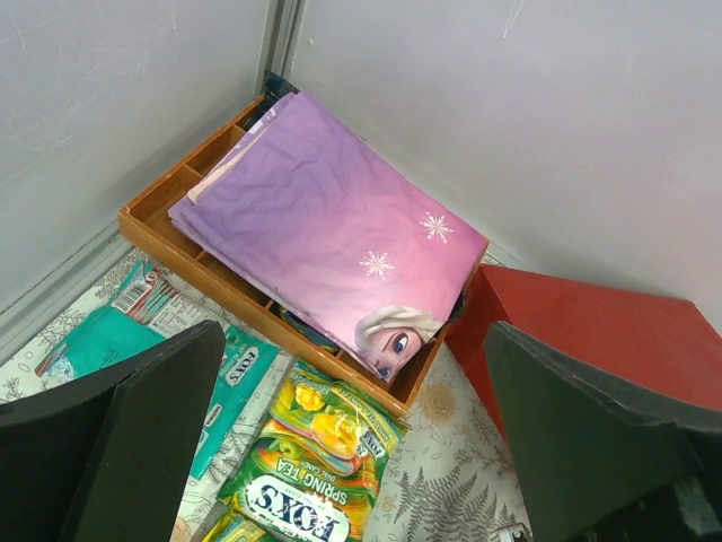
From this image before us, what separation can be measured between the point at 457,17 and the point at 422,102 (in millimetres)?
105

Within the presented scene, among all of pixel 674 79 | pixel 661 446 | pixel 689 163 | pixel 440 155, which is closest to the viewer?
pixel 661 446

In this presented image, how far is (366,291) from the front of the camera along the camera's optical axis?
0.43m

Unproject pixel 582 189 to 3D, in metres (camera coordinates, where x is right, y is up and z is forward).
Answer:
(0.261, 0.105, 0.518)

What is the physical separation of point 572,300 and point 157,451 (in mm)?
459

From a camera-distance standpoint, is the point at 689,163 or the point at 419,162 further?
the point at 419,162

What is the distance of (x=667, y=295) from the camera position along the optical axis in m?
0.57

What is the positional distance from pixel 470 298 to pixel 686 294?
0.30 m

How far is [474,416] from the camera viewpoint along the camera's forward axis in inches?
19.92

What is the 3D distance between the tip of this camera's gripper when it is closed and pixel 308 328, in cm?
27.9

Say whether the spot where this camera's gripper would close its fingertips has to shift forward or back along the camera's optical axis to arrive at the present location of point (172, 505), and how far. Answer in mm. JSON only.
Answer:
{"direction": "back", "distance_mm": 38}

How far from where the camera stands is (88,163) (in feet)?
1.29

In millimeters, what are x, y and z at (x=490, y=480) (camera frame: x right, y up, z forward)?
(139, -223, 478)

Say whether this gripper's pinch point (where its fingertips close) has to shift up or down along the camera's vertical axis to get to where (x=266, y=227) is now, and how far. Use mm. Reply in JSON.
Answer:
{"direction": "up", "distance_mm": 67}

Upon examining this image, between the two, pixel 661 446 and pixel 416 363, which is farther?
pixel 416 363

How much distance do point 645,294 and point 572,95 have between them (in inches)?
11.68

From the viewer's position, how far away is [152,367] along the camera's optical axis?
10.2 centimetres

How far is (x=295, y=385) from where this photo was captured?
16.89 inches

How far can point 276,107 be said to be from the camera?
48.2cm

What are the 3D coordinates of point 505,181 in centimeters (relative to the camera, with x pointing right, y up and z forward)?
(18.3, 12.3, 56.1)

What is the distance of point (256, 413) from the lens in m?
0.43

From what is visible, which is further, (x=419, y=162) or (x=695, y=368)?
(x=419, y=162)

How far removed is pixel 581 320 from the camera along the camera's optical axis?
452 mm

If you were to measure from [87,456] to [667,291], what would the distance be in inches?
26.04

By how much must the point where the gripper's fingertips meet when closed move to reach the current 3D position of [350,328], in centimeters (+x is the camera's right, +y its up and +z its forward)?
(-0.9, -2.9, 26.3)

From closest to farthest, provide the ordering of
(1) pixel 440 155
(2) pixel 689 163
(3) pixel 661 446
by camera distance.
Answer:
(3) pixel 661 446
(2) pixel 689 163
(1) pixel 440 155

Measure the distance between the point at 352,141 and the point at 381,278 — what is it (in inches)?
6.53
